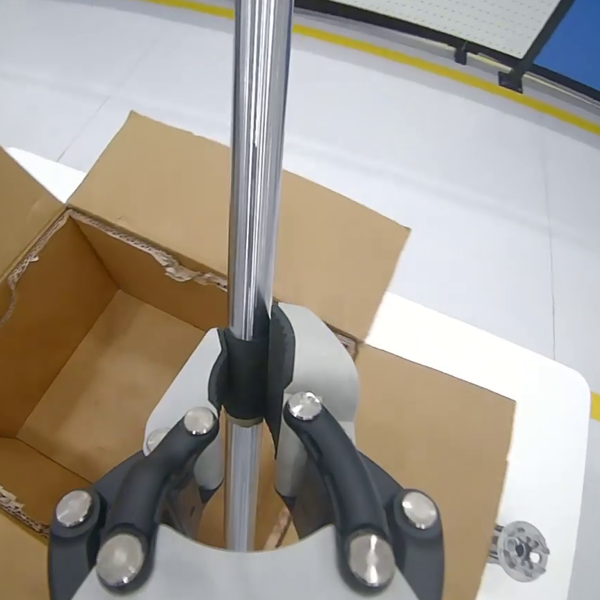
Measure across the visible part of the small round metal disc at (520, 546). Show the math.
Actual size ≈ 5.7 cm
Endpoints: (513, 578), (526, 521)
Apparent size = √((526 − 513)² + (578 − 521)²) = 58 px
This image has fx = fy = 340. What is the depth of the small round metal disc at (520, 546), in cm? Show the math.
Distance = focal length × actual size ÷ apparent size = 340 × 5.7 ÷ 58 = 33.4 cm
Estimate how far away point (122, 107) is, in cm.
145.7
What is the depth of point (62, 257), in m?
0.338
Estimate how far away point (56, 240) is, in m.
0.319
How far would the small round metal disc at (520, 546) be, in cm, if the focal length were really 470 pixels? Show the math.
Distance = focal length × actual size ÷ apparent size = 470 × 5.7 ÷ 58 = 46.2 cm
